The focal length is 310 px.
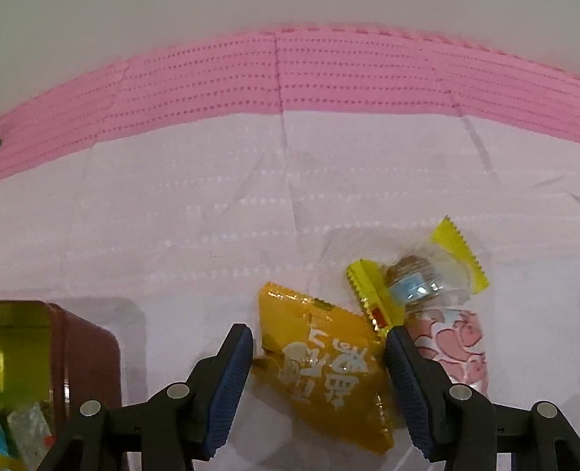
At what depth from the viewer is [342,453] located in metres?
0.111

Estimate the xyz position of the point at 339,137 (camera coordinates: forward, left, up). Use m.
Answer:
(0.199, -0.032, 0.066)

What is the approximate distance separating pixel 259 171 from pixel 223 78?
115 mm

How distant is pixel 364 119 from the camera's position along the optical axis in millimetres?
208

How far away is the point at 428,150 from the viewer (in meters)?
0.193

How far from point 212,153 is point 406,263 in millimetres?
139

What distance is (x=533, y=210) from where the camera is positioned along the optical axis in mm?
167

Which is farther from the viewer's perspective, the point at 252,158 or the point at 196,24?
the point at 196,24

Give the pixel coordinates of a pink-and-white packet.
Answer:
(455,350)

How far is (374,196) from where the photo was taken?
0.175 meters

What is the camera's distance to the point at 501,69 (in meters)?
0.253

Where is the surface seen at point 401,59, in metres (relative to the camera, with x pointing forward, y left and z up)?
(0.250, -0.103, 0.170)

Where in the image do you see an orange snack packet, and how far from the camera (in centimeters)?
[324,375], 10.1 centimeters

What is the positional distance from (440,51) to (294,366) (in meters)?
0.331

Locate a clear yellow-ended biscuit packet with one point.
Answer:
(417, 275)

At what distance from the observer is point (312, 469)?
10.8 cm

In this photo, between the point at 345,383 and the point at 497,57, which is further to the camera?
the point at 497,57

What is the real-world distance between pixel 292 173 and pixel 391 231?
6.8 centimetres

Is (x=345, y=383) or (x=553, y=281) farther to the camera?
(x=553, y=281)

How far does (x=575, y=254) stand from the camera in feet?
0.488
